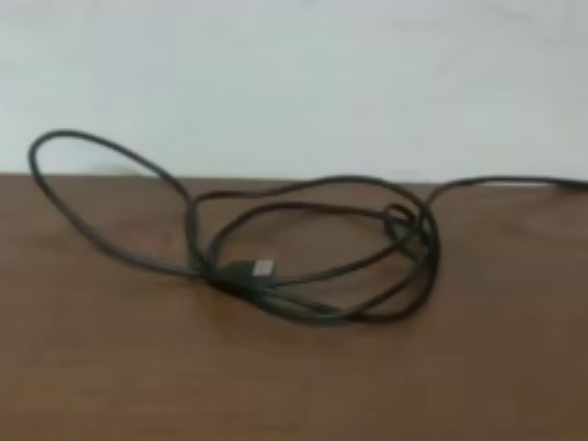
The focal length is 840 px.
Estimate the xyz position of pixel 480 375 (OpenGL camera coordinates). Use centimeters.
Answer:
(9.4, -7.7, -40.9)

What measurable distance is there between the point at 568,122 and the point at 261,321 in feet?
0.974

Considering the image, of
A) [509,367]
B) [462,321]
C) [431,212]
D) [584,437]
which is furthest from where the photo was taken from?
[431,212]

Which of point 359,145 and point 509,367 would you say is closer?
point 509,367

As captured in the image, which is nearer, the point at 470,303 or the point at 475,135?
the point at 470,303

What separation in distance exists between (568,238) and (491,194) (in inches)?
3.14

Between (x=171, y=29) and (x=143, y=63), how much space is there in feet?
0.099

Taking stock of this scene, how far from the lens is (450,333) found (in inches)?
17.43

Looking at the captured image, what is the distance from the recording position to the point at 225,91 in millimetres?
595

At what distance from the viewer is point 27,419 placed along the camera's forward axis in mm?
376

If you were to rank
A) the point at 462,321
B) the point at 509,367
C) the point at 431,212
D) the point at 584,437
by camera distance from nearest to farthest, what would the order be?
the point at 584,437, the point at 509,367, the point at 462,321, the point at 431,212

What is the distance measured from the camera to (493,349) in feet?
1.411

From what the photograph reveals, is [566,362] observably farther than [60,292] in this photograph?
No

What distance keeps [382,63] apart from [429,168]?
0.286 feet

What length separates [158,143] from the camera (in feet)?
2.000

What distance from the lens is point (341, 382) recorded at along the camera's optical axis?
15.87 inches

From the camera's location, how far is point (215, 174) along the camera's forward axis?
62.0 cm

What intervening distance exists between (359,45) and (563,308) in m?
0.230

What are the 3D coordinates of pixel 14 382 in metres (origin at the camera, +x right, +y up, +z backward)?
(-0.133, -0.078, -0.400)

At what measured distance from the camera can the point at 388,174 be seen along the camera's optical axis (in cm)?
62.5

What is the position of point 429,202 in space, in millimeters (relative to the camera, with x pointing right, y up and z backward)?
(96, 12, -589)

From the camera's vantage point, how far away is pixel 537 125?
2.003 feet

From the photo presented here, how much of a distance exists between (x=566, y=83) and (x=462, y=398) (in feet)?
0.970
